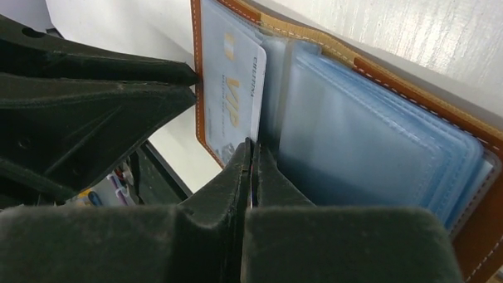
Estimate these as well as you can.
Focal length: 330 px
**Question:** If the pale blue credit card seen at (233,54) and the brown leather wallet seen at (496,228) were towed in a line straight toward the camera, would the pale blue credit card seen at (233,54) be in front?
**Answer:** no

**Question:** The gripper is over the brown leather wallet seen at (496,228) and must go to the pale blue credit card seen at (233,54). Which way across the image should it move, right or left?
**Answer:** left

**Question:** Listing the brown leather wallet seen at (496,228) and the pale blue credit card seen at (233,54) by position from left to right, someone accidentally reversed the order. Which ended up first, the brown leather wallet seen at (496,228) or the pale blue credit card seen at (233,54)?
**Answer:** the brown leather wallet

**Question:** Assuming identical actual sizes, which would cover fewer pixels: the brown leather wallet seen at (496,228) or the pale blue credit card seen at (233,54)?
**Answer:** the pale blue credit card

